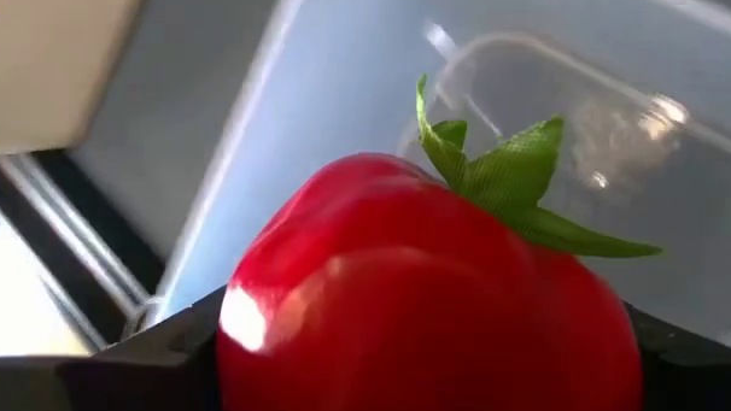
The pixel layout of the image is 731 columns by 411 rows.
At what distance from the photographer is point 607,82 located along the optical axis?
0.396 ft

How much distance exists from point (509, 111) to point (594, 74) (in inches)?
1.05

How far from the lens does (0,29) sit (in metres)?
0.153

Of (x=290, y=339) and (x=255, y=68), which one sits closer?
(x=290, y=339)

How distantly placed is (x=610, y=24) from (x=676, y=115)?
33 millimetres

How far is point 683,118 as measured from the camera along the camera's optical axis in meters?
0.115

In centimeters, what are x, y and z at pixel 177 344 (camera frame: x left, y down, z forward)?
(3.0, 2.2, 6.1)

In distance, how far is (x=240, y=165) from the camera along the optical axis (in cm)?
18.5

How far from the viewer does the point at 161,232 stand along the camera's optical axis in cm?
22.1

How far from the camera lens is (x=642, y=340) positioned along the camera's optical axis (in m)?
0.062

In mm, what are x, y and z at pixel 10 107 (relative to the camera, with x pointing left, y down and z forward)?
(166, -46, 178)

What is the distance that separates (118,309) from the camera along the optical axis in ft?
0.728

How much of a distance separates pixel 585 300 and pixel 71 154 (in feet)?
0.943

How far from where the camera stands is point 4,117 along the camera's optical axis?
180mm

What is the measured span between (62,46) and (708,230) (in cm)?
26.2

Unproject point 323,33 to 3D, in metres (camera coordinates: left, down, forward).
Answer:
(0.017, -0.069, 0.155)

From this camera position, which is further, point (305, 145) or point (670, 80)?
point (305, 145)

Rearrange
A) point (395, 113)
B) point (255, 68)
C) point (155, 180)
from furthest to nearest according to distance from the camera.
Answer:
point (155, 180)
point (255, 68)
point (395, 113)

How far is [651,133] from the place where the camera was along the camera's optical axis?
0.388ft

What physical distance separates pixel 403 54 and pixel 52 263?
0.247 m

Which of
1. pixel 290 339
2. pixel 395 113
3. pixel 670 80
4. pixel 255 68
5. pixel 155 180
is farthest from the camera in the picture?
pixel 155 180

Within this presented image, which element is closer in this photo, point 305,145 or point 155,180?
point 305,145
